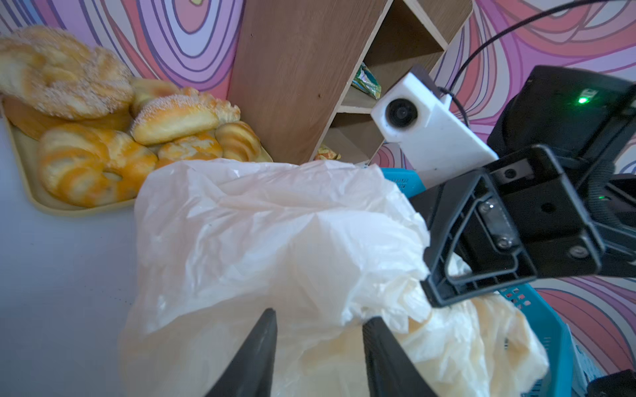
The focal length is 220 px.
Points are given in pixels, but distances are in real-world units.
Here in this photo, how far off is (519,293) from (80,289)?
0.607 meters

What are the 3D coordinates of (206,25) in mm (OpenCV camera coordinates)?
(-206, -287, 401)

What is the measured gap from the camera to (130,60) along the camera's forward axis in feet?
1.174

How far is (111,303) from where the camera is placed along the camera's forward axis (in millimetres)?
206

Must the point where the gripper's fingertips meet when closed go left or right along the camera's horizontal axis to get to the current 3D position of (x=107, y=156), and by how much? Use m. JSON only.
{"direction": "left", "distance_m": 0.255}

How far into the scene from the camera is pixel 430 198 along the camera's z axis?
14.5 centimetres

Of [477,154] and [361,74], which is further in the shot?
[361,74]

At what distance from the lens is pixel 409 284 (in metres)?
0.097

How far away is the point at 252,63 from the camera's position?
1.415ft

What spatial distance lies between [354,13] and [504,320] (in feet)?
1.114

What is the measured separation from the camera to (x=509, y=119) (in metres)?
0.175

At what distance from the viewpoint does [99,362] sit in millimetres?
179

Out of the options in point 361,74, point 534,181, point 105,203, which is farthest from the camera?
point 361,74

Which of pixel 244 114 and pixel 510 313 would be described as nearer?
pixel 510 313

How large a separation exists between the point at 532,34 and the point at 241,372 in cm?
69.8

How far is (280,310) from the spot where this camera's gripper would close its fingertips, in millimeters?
20

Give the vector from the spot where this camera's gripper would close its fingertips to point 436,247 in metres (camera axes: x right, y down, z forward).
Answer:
(0.058, -0.027, 0.015)

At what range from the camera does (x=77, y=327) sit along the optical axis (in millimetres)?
186

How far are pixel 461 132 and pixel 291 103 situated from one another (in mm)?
310

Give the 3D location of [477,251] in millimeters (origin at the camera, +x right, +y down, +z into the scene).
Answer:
(95, 32, 134)

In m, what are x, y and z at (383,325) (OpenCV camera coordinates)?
(0.023, 0.045, 0.081)

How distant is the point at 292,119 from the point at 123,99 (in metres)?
0.235

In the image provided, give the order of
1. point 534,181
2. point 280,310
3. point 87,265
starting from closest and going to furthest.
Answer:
point 280,310, point 534,181, point 87,265

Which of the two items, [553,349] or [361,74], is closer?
[553,349]

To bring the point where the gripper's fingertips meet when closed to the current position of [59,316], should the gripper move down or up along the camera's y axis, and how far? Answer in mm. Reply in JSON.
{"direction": "down", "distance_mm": 44}

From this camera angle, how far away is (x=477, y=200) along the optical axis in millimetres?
125

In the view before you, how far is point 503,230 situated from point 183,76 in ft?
1.728
